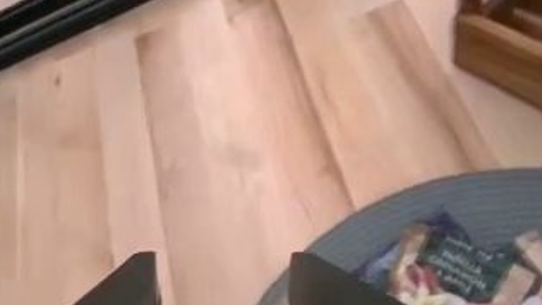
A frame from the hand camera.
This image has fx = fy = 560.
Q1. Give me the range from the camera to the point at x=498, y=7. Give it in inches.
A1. 16.3

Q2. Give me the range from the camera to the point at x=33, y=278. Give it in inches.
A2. 16.9

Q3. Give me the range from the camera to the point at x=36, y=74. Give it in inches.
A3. 22.0

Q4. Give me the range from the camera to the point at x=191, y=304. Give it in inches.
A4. 15.1

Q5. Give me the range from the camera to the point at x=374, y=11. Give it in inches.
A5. 18.7

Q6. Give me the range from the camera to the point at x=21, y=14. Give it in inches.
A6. 23.1

